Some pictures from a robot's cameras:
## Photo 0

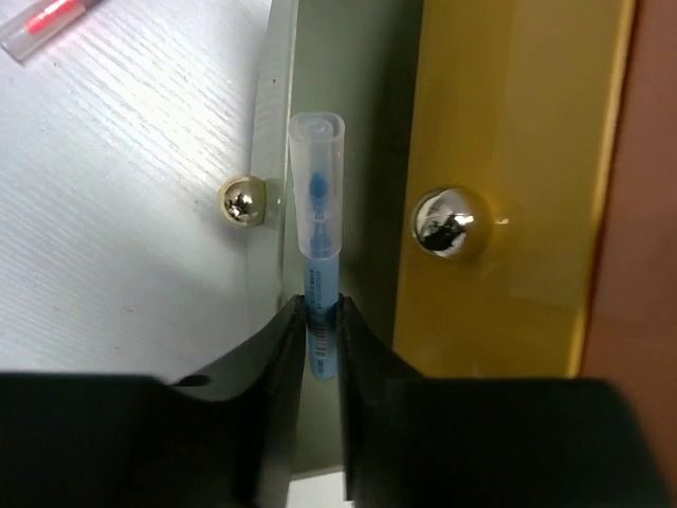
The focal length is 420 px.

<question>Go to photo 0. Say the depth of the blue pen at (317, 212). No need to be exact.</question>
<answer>11 cm.</answer>
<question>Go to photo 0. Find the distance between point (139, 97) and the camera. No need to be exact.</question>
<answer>21 cm.</answer>
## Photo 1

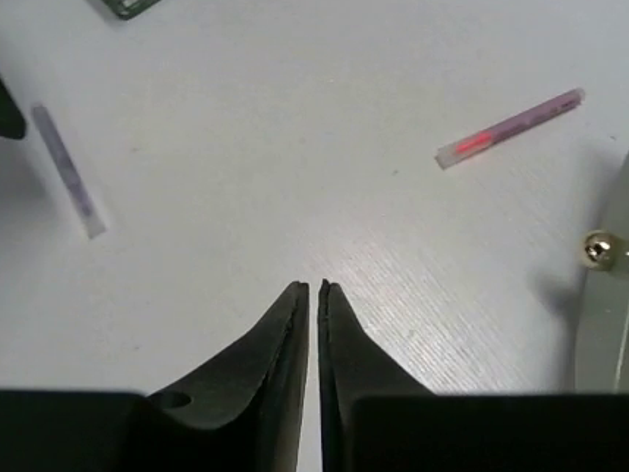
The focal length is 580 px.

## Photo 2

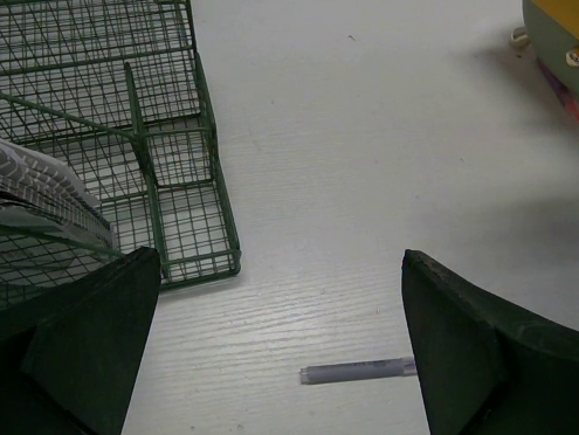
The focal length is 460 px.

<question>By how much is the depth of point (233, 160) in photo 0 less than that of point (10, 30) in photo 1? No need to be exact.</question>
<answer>24 cm.</answer>
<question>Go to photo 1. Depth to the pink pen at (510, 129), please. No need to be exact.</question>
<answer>41 cm.</answer>
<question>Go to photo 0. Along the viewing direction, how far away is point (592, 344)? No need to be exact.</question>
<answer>9 cm.</answer>
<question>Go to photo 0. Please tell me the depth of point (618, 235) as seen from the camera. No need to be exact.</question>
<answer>9 cm.</answer>
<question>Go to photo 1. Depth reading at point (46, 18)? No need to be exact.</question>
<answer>47 cm.</answer>
